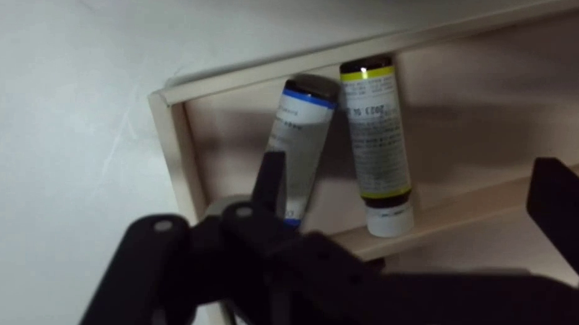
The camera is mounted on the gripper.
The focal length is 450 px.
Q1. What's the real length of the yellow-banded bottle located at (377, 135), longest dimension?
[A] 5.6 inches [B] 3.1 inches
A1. [B] 3.1 inches

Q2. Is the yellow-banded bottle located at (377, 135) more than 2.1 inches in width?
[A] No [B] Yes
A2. [A] No

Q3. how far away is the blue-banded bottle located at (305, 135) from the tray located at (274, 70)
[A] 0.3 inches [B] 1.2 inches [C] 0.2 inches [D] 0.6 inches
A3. [B] 1.2 inches

